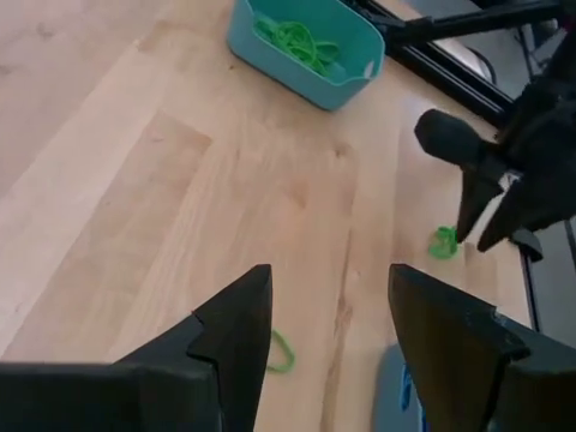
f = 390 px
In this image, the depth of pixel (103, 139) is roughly 27.8 cm.
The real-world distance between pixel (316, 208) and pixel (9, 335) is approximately 22.9 cm.
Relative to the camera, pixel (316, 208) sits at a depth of 34.0 cm.
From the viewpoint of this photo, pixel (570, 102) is 27.9 cm away.
